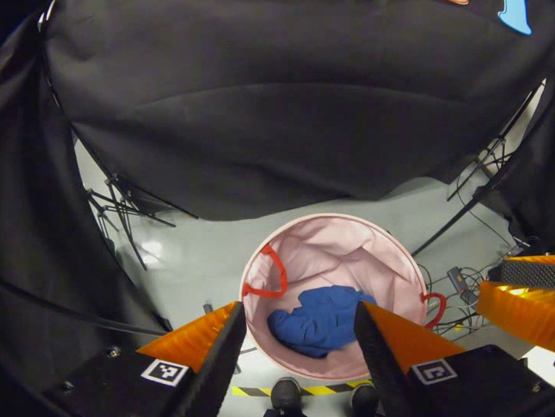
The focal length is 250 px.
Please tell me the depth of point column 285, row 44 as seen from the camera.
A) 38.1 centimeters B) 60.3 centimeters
A)
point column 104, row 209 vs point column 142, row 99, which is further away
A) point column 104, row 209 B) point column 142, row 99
A)
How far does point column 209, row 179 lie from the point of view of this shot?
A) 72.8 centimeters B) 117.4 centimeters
A)
